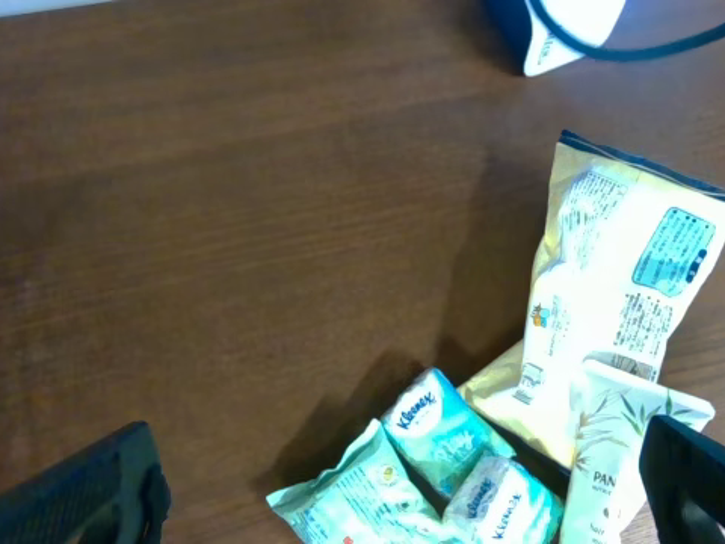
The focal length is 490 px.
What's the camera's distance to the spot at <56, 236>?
About 36.9 cm
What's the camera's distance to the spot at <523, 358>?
About 29.8 cm
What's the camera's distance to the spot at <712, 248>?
About 31.0 cm
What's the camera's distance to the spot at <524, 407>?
About 29.7 cm
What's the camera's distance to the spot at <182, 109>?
About 39.8 cm
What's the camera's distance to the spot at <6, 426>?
About 33.4 cm
